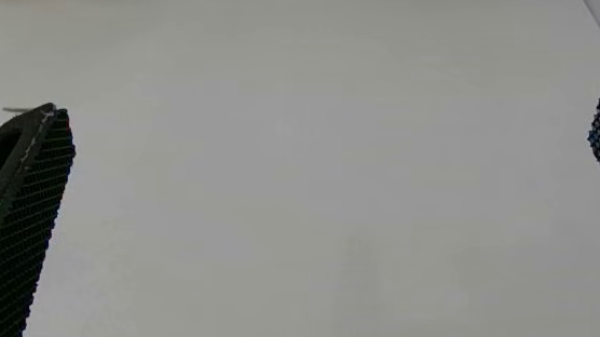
Which object, the point at (91, 287) or the point at (358, 198), has more distance to the camera?

point at (358, 198)

Which object, the point at (412, 219) or the point at (481, 21), has more distance to the camera?

point at (481, 21)

Which object, the point at (192, 169) or the point at (53, 336), has more distance to the camera?

point at (192, 169)

Calculate the distance from the point at (481, 21) to the point at (358, 198). Answer in centimeters. Leave out the unit.

23.6

From the camera, how far is the point at (583, 182)? Answer in centimeters. Leave out the unit.

42.5

Estimate the true distance between the point at (412, 219) and the point at (583, 182). Answer in centimeters. Leave out the unit.

11.6

